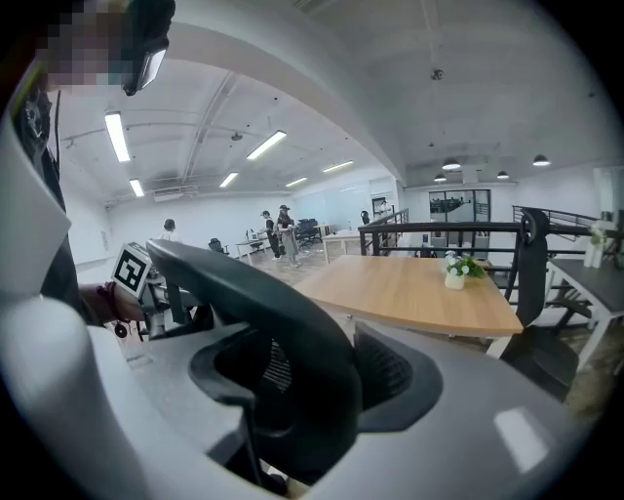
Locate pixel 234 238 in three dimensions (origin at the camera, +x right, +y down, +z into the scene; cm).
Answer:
(-331.0, -41.0, 584.0)

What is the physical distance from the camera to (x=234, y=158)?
168.65 inches

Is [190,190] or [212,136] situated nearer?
[212,136]

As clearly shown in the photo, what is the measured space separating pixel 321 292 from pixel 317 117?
442.3 centimetres

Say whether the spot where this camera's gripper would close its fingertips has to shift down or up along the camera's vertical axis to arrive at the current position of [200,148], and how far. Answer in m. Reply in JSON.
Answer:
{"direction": "up", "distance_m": 2.643}

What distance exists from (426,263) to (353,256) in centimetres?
68.9

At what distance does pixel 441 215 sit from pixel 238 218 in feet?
33.77

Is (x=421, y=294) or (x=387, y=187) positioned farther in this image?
(x=387, y=187)

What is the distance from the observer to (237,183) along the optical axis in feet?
18.16

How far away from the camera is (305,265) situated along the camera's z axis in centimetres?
402.2

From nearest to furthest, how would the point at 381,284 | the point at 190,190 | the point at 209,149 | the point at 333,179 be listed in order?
the point at 381,284 → the point at 209,149 → the point at 190,190 → the point at 333,179

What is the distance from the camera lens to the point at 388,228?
1393 mm

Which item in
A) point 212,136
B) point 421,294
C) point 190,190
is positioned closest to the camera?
point 421,294

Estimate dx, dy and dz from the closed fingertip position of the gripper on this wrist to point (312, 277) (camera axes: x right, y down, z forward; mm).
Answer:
(10, 179, 1033)

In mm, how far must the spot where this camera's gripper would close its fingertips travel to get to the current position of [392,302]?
738

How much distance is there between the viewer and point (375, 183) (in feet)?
19.51

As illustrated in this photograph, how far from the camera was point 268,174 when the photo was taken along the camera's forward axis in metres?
6.18

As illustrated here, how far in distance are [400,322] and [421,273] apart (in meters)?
0.50

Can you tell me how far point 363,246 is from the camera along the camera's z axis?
163.7 cm

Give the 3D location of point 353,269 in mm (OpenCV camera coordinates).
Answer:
(340, 170, 1175)

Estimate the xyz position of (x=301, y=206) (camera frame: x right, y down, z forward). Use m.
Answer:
(-0.487, -1.982, 6.795)

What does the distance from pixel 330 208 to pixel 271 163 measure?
321.1 centimetres

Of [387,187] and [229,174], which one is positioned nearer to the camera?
[229,174]

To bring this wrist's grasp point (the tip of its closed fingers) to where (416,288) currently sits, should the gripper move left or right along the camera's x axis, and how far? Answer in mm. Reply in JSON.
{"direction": "right", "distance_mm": 613}

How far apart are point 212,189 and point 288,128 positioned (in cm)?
375.4

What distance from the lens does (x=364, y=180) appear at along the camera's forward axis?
596.0 centimetres

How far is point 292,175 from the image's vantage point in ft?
21.75
